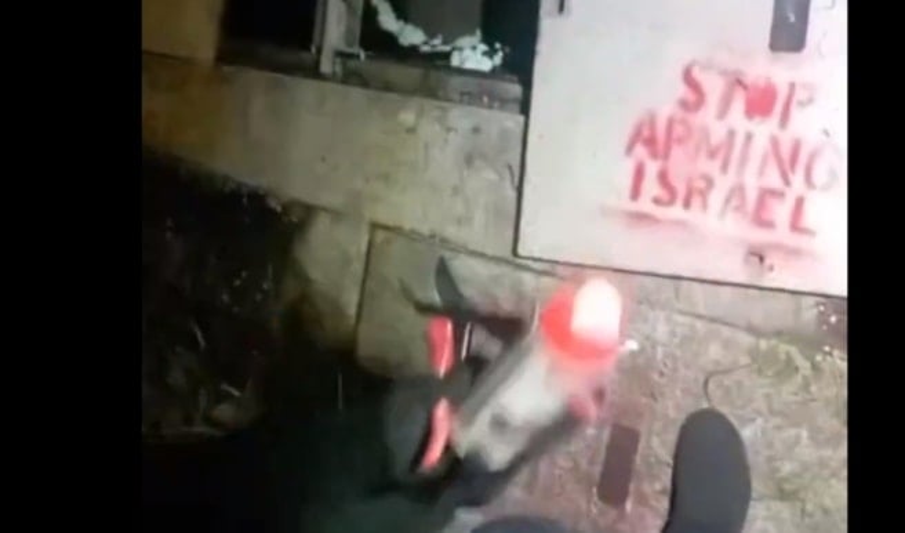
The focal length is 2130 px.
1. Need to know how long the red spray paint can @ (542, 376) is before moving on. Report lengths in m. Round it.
about 0.19 metres
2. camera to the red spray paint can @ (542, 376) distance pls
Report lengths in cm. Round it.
about 183 centimetres
